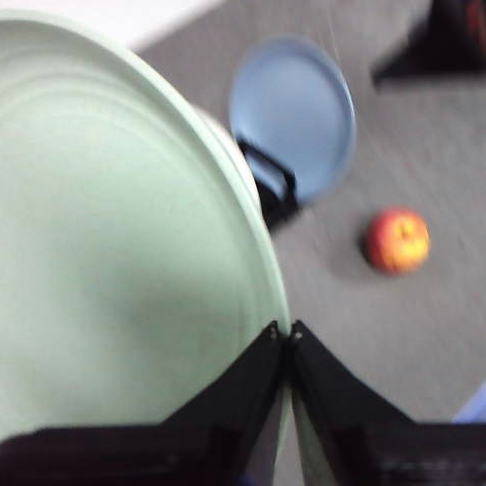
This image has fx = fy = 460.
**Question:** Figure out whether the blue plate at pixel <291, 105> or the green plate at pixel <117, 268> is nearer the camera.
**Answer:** the green plate

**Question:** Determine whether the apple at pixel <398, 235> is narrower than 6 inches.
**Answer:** yes

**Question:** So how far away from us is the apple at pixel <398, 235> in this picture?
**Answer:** about 54.3 centimeters

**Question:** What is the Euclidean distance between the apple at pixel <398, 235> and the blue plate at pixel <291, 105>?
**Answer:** about 21.8 centimeters

